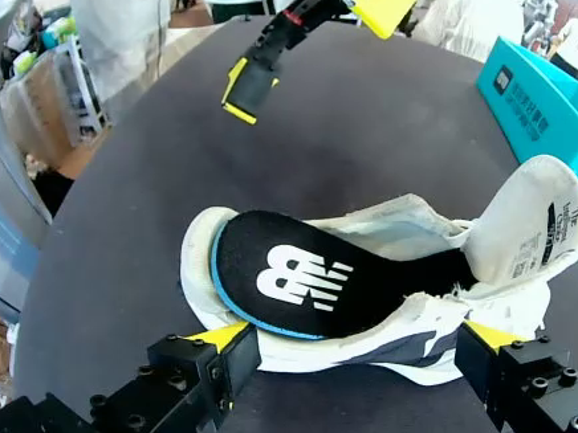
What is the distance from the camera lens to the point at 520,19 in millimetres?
590

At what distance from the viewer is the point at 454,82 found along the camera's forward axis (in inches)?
18.49

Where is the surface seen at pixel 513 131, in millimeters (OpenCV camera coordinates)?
(367, -152, 341)

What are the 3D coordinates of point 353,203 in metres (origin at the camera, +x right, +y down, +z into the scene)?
(0.064, -0.013, 0.276)

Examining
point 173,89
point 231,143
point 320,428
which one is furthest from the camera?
point 173,89

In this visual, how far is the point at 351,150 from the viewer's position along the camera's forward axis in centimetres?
32.2

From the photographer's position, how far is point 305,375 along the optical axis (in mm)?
184

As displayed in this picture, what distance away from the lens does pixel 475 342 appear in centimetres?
7.5

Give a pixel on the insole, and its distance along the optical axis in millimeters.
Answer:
[289, 280], 131 millimeters

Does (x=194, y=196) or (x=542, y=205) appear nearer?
(x=542, y=205)

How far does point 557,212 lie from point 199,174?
311 mm

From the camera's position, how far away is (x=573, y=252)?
0.199ft

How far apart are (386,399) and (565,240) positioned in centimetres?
17.0

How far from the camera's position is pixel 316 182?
0.292 meters

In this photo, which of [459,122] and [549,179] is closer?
[549,179]

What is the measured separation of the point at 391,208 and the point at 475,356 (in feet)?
0.287

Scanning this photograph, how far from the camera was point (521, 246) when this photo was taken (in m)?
0.097

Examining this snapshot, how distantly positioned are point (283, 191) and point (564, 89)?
2.396 ft
